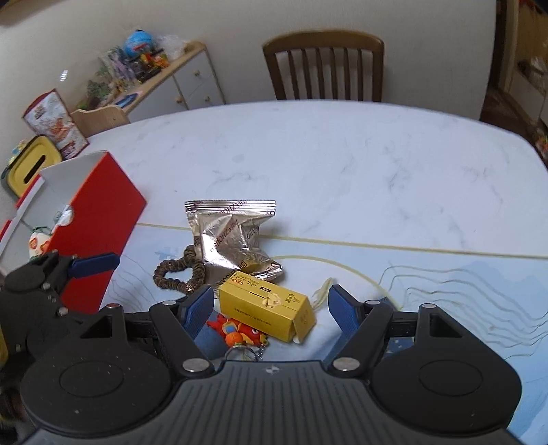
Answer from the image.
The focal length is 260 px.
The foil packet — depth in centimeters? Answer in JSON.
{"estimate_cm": 23.9}
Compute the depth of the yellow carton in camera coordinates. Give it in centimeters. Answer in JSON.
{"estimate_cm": 18.8}
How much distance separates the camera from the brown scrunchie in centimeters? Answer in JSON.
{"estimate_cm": 24.1}
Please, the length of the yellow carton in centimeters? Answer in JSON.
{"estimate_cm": 8.6}
